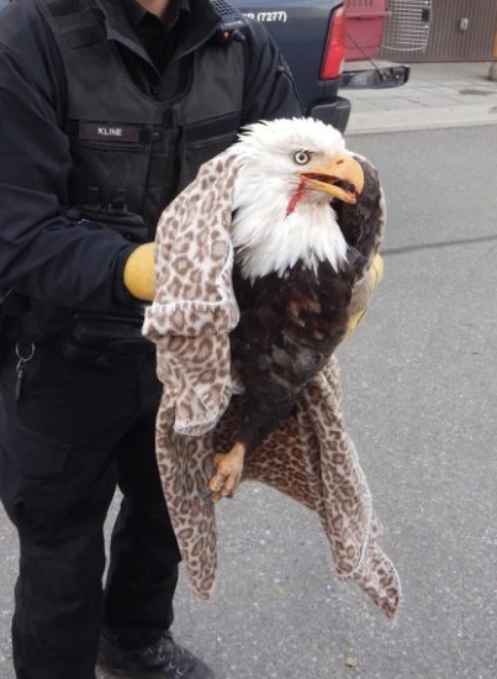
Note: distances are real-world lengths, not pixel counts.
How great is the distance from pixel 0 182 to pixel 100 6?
386 mm

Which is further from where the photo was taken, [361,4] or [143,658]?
[361,4]

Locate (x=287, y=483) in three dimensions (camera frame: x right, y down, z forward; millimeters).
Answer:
(84, 310, 2123)

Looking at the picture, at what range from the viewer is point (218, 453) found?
185 centimetres

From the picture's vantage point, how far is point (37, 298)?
5.57 ft

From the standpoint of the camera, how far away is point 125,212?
179 cm

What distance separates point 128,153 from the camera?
178 cm

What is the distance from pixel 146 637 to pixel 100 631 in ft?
0.48

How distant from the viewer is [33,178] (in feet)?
5.45

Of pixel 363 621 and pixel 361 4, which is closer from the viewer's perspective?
pixel 363 621

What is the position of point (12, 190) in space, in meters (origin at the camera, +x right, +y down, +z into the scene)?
(-0.42, -0.26, 1.65)

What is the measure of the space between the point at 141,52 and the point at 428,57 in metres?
13.4

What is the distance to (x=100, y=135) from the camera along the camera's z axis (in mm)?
1742

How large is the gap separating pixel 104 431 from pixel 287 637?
3.52ft

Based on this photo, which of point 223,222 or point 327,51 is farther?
point 327,51

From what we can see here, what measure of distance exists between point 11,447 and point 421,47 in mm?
9855

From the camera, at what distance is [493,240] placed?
621 centimetres

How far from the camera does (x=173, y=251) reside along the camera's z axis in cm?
151

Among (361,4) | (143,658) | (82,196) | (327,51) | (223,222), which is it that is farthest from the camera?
(361,4)

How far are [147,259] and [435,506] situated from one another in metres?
2.10

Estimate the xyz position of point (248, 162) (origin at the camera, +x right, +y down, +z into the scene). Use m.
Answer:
(0.00, -0.29, 1.54)

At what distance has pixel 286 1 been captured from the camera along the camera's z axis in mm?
5196

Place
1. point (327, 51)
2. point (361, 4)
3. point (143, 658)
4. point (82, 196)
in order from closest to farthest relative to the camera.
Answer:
point (82, 196)
point (143, 658)
point (327, 51)
point (361, 4)
